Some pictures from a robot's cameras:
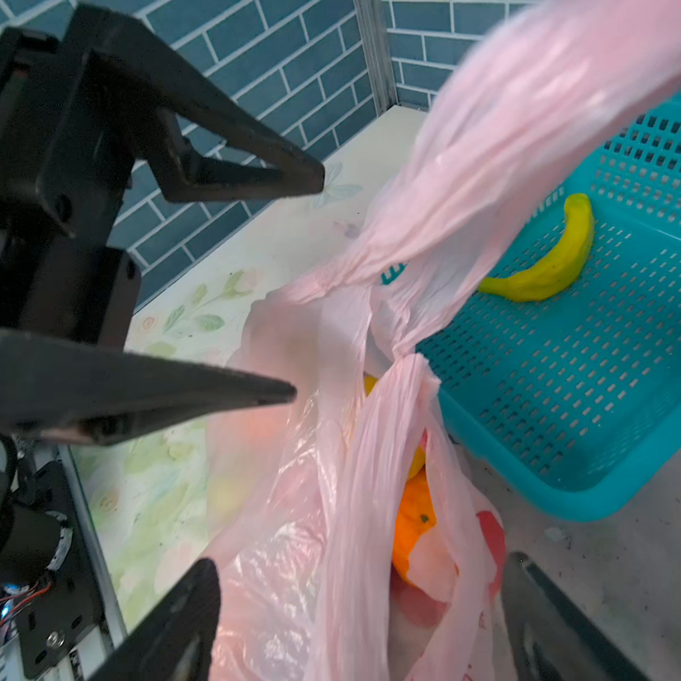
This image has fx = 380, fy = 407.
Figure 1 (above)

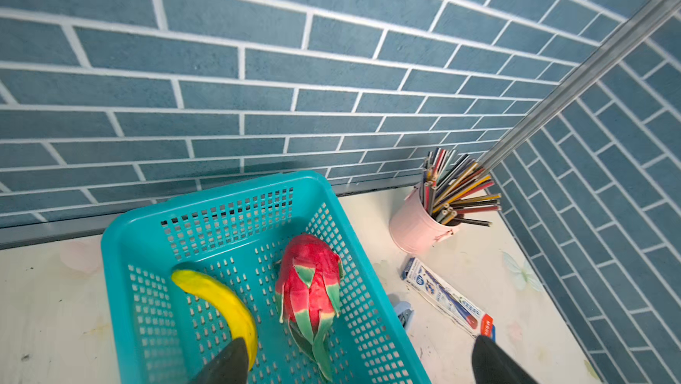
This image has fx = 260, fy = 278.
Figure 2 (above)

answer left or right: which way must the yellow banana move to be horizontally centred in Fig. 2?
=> Right.
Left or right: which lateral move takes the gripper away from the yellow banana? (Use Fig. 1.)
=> Left.
